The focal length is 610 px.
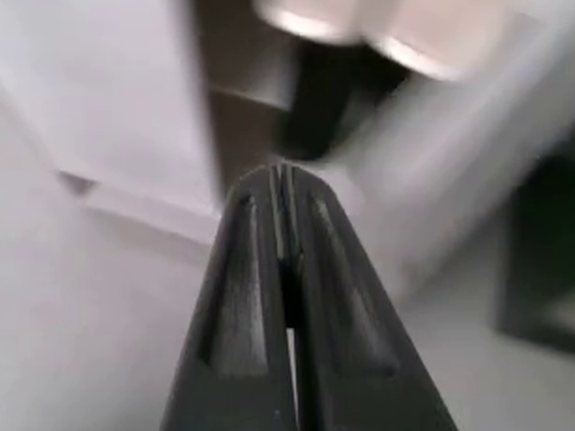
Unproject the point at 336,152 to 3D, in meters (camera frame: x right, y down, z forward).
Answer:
(0.048, -0.064, 0.630)

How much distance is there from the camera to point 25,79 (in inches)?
26.42

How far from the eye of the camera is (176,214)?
1010mm

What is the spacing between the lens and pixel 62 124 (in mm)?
764

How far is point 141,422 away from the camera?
0.94 meters

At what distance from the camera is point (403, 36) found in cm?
42.4

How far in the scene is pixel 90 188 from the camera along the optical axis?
1024 millimetres

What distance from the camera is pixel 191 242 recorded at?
1020 millimetres

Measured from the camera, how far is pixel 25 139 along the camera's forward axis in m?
1.04
